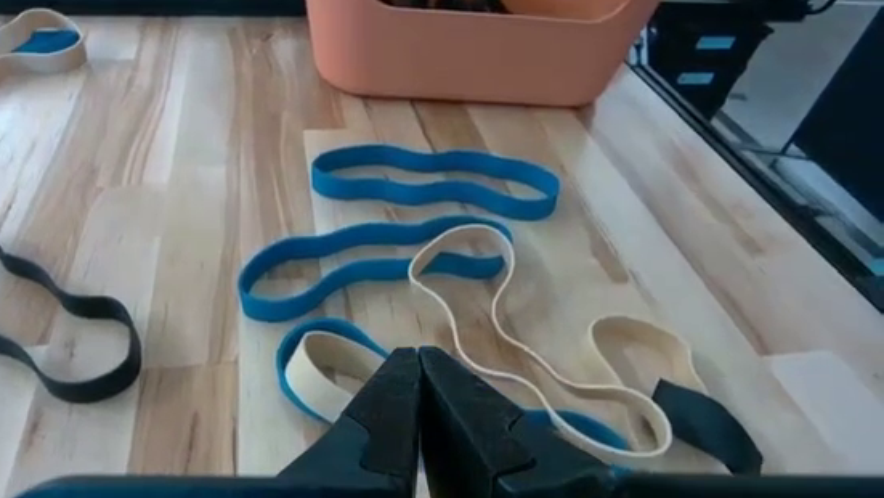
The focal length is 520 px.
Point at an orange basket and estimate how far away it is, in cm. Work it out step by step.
Position in the image: (539, 55)
Opposite edges: (313, 47), (629, 47)
Apparent size = 629 - 313 = 316 px
Physical size ≈ 23.7 cm
Distance from the camera = focal length * physical size / apparent size = 520 * 23.7 / 316 = 39.0 cm
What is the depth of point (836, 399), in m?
0.252
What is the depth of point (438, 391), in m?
0.084
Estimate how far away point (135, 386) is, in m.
0.231
